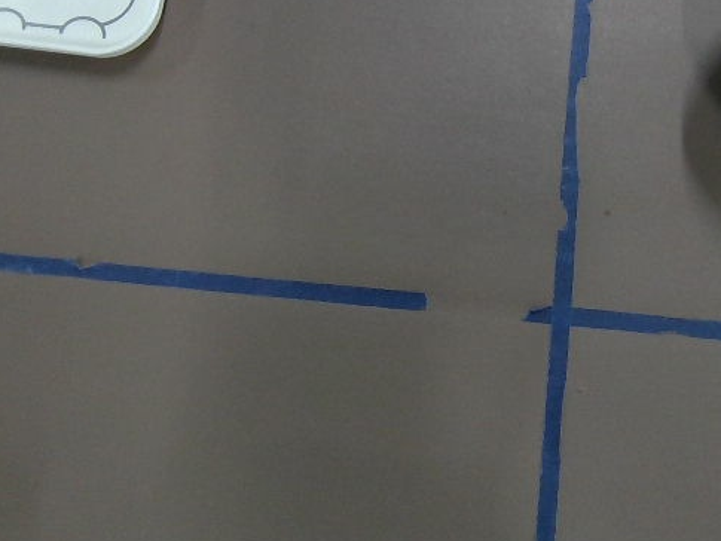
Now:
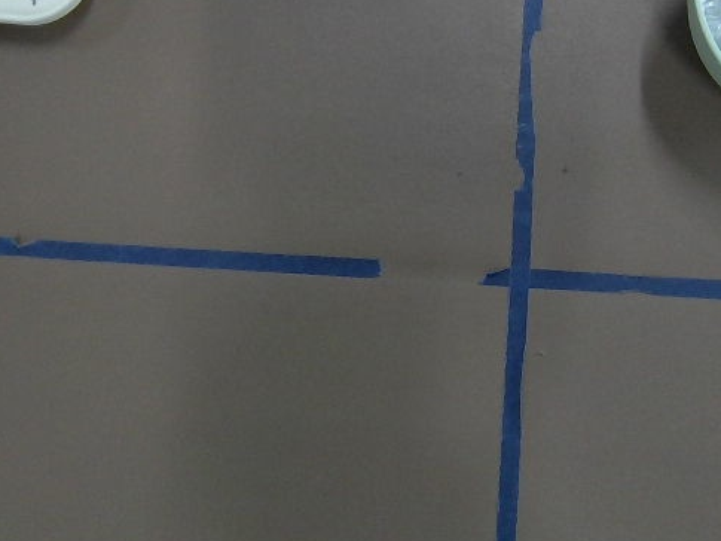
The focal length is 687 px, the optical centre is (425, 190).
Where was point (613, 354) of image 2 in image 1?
[651, 393]
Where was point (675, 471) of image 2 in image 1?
[710, 512]
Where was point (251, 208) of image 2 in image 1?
[304, 239]
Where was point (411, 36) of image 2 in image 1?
[461, 79]
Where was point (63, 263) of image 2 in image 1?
[121, 286]
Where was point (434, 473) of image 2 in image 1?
[474, 504]
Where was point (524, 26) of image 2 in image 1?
[570, 72]
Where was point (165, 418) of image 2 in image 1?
[214, 440]
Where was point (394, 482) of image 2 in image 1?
[434, 511]
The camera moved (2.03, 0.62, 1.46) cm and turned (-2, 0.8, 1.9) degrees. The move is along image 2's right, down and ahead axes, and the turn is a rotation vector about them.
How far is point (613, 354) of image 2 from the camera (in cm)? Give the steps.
Same point in image 1: (651, 393)
Lens distortion: small
Corrected for the turn = (651, 393) rotated by (2, -0.8, -1.9) degrees = (644, 359)
Disparity in x = 644 - 613 = 31 px
Pixels from centre = 644 - 425 = 219 px
Depth = (focal length * move right - pixels from centre * move ahead) / disparity = (687 * 2.03 - 219 * 1.46) / 31 = (1394.61 - 319.74) / 31 = 1074.87 / 31 = 34.7 cm
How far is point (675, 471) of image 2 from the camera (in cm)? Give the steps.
Same point in image 1: (710, 512)
Lens distortion: small
Corrected for the turn = (710, 512) rotated by (2, -0.8, -1.9) degrees = (704, 472)
Disparity in x = 704 - 675 = 29 px
Pixels from centre = 704 - 425 = 279 px
Depth = (focal length * move right - pixels from centre * move ahead) / disparity = (687 * 2.03 - 279 * 1.46) / 29 = (1394.61 - 407.34) / 29 = 987.27 / 29 = 34.0 cm
